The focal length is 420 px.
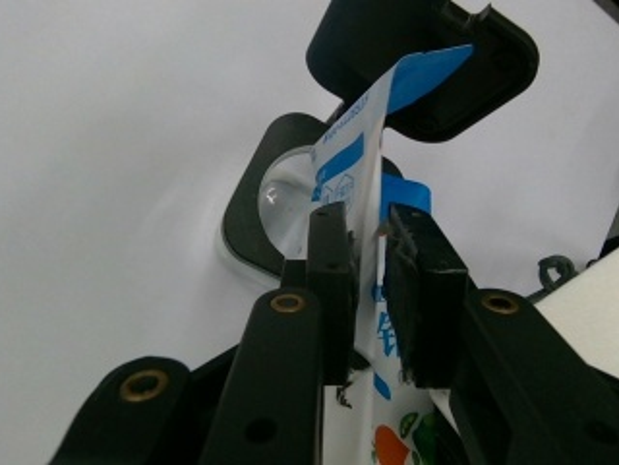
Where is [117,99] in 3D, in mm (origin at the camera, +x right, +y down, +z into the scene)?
(-113, -78, 251)

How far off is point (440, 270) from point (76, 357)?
0.219 metres

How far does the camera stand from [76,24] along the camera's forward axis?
0.824 feet

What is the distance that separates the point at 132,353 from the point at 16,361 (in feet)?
0.180

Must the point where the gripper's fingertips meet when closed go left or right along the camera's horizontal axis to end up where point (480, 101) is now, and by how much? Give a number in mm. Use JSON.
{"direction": "right", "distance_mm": 51}

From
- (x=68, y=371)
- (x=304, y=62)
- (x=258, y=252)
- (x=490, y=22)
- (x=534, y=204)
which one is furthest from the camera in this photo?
(x=534, y=204)

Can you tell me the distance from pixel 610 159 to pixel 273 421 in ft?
1.343

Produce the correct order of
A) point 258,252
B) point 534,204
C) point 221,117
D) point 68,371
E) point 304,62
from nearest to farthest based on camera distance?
point 258,252 < point 68,371 < point 221,117 < point 304,62 < point 534,204

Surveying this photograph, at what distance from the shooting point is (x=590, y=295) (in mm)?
106

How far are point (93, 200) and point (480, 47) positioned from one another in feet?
0.689

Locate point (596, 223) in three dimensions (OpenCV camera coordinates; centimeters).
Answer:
(23.7, -0.7, 33.6)

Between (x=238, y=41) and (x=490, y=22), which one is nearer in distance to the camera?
(x=490, y=22)

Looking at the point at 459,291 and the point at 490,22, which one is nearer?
the point at 459,291

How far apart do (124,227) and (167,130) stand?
0.207 ft

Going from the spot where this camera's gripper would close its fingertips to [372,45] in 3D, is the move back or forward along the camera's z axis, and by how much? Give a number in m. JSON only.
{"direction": "forward", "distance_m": 0.042}

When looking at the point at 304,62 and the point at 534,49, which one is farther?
the point at 304,62

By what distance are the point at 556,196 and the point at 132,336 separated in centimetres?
32.2

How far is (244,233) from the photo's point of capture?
0.178 meters

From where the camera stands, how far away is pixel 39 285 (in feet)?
0.743

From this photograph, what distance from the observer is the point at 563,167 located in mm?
336

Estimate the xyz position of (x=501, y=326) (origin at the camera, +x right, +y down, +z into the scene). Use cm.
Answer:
(3.1, 1.5, 6.5)

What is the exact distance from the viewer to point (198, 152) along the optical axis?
0.259 m

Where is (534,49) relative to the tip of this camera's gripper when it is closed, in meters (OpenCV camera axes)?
(0.058, -0.061, 0.020)

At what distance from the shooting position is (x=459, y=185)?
0.307 meters

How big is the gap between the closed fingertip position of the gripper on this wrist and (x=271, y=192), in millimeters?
84

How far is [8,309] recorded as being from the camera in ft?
0.726

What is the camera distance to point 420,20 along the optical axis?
0.449 ft
